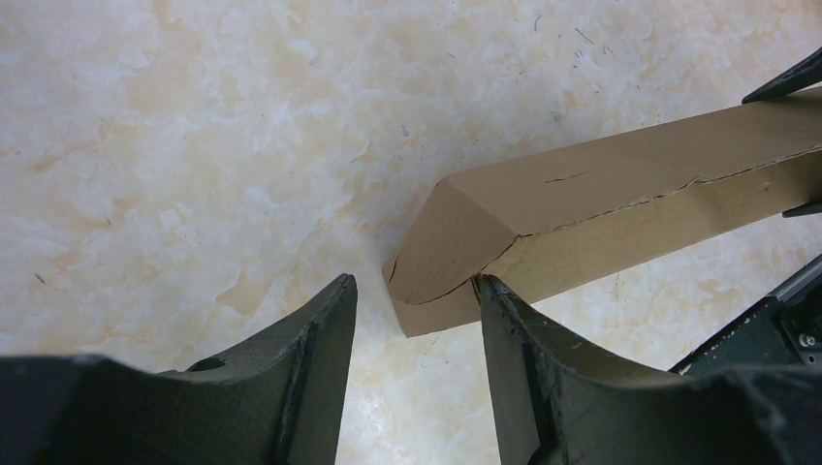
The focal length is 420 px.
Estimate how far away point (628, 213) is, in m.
0.17
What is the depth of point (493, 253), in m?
0.15
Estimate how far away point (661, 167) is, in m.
0.19
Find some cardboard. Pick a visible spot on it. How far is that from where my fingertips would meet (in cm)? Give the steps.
Where the fingertips would meet: pixel (417, 287), depth ~ 14.9 cm
Cardboard: pixel (549, 218), depth ~ 15.8 cm
Forward = object depth - fingertip depth = 15.8 - 14.9 = 0.9 cm
Right of the fingertips ~ 5.0 cm
Down from the fingertips ~ -2.5 cm
Straight-line distance = sqrt(forward**2 + right**2 + down**2) = sqrt(0.9**2 + 5.0**2 + (-2.5)**2) = 5.7 cm
